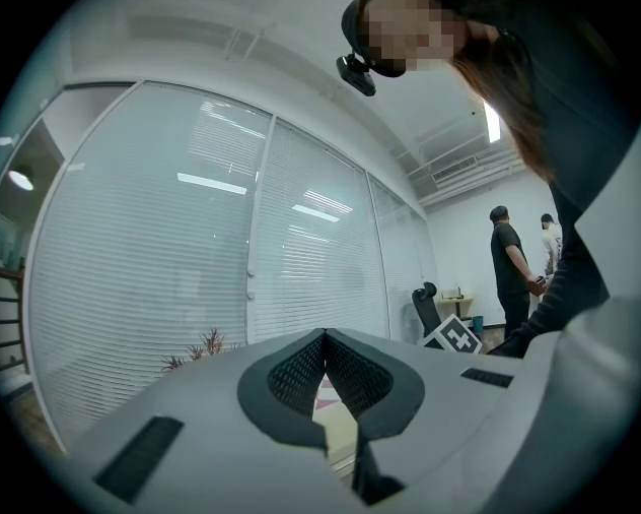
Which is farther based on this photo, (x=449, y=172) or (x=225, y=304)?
(x=449, y=172)

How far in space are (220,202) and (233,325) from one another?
1.871ft

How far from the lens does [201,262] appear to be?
553 mm

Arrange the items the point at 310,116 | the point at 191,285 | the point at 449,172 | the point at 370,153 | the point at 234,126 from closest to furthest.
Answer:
the point at 191,285
the point at 234,126
the point at 310,116
the point at 370,153
the point at 449,172

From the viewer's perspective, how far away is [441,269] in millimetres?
2604

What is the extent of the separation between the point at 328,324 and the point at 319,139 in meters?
1.473

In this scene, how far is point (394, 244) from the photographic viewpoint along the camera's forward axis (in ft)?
5.177

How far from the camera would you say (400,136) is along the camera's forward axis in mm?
2237

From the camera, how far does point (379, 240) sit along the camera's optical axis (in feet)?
4.601

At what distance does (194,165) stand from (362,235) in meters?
1.234

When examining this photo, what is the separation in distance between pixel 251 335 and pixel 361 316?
0.737 meters

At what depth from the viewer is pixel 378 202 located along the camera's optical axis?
1.588 m

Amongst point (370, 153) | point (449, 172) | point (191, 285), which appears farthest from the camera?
point (449, 172)

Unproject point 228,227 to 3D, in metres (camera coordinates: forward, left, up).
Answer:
(0.651, 0.430, 0.140)

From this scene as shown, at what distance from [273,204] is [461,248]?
3.472m

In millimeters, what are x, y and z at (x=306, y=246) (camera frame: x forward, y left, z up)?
(887, 80, 62)

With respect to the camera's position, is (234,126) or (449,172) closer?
(234,126)

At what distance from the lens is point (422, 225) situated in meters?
2.583

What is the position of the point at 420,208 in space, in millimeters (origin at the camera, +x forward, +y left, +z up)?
(2816, -2116, 1025)

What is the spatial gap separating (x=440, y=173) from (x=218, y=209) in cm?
412.4

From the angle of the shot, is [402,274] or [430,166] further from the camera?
[430,166]

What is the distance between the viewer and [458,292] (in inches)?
89.06

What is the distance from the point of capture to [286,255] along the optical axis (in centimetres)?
79.8
